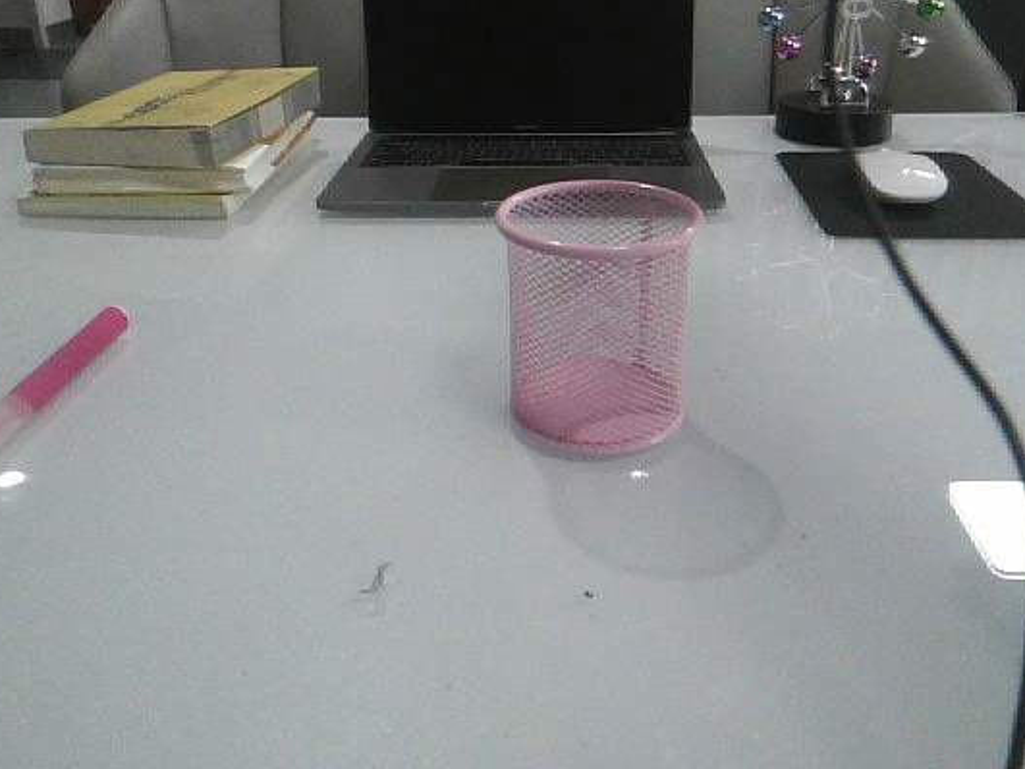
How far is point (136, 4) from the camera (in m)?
1.17
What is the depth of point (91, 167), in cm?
69.6
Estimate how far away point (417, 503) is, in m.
0.39
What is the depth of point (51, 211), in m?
0.70
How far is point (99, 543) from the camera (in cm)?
36.3
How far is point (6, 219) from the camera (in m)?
0.70
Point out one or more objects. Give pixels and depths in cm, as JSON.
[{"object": "pink highlighter pen", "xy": [62, 366], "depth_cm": 46.2}, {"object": "dark grey laptop", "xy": [508, 43], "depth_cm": 87.1}, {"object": "middle cream book", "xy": [240, 170], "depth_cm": 69.7}]
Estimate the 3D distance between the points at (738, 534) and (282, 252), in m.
0.39
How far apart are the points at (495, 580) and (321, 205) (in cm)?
42.9
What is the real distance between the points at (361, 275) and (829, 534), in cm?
34.3
